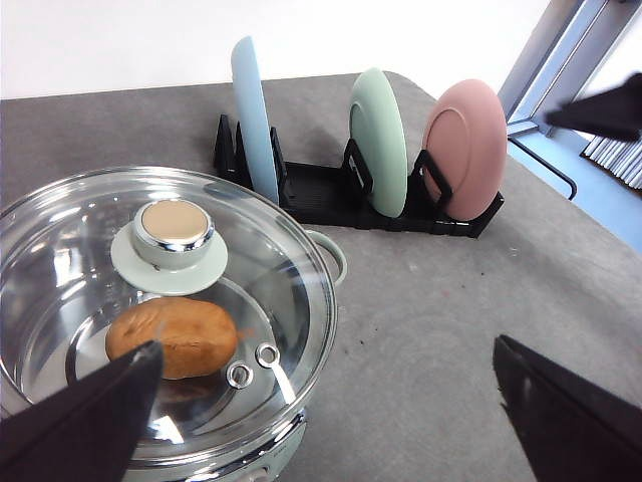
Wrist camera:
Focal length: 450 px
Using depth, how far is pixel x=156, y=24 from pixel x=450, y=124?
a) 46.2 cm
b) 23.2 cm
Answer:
a
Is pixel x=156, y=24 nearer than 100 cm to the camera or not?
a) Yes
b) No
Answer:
a
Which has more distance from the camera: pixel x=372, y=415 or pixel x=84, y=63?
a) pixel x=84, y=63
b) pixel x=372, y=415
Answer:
a
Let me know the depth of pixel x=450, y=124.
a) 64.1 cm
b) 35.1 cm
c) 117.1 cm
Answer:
a
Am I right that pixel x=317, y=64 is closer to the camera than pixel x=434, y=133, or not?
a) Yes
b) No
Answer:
b
